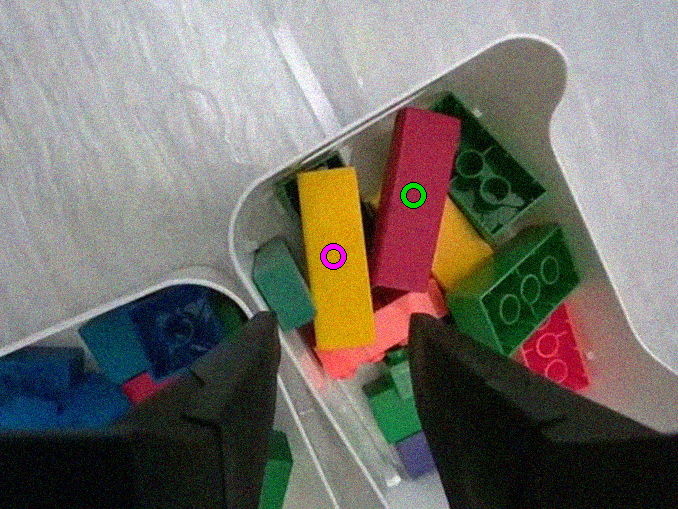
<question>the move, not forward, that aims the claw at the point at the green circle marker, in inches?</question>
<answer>right by 1.4 in, up by 0.4 in</answer>
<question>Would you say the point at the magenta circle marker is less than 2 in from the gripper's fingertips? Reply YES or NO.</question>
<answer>NO</answer>
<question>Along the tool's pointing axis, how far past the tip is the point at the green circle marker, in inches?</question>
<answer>around 3.7 in</answer>
